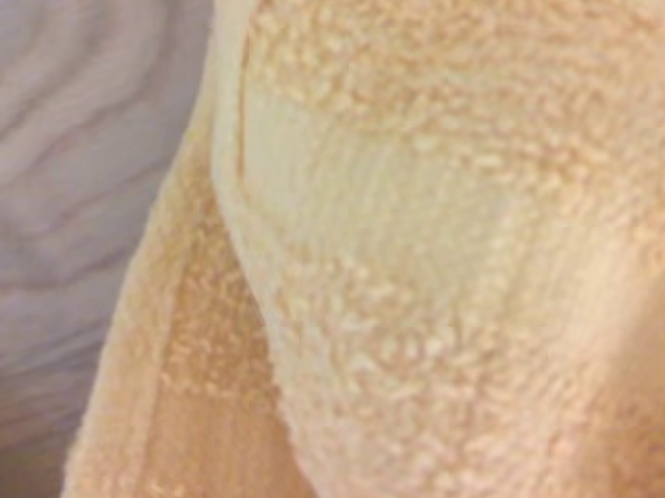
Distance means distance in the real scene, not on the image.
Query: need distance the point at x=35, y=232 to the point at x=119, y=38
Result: Roughly 3.4 cm.
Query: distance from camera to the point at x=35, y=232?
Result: Roughly 15.4 cm.
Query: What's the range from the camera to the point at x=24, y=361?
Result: Roughly 15.8 cm.
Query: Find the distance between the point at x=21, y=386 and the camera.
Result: Roughly 15.9 cm.
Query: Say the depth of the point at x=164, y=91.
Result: Roughly 14.9 cm.
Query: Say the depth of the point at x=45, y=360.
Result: Roughly 15.8 cm.
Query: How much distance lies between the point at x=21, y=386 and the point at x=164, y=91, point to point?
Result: Roughly 5.5 cm.
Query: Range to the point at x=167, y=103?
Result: Roughly 15.0 cm.
